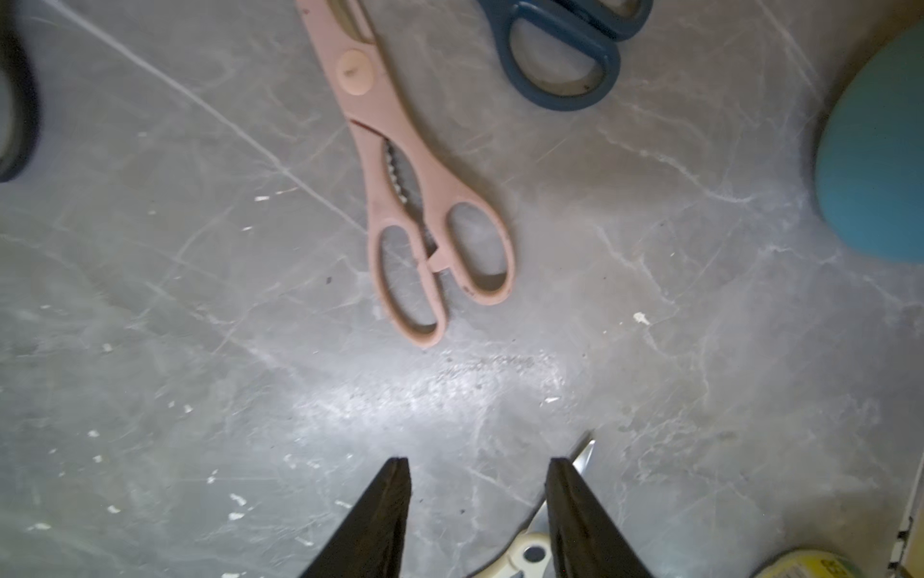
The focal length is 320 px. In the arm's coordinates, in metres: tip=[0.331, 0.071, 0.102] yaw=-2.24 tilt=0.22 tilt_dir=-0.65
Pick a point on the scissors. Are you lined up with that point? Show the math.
Scissors: at (348, 53)
Going straight down, the gripper lands at: (471, 340)
Gap right in the image ≈ -0.058 m
Gap up in the image ≈ 0.134 m
Image right, in the arm's axes = (cos(yaw), sin(yaw)) = (cos(-2.24), sin(-2.24)) = (-0.620, -0.784)
Image up, in the arm's axes = (-sin(yaw), cos(yaw)) = (0.784, -0.620)
Move = gap right × image right + gap up × image up = -0.058 × (-0.620, -0.784) + 0.134 × (0.784, -0.620) = (0.141, -0.038) m
New position = tip + move = (0.331, 0.071) + (0.141, -0.038) = (0.472, 0.033) m
Length of the move = √(0.141² + (-0.038)²) = 0.146 m
Lined up (within 0.02 m)? 0.146 ≥ 0.02, so no
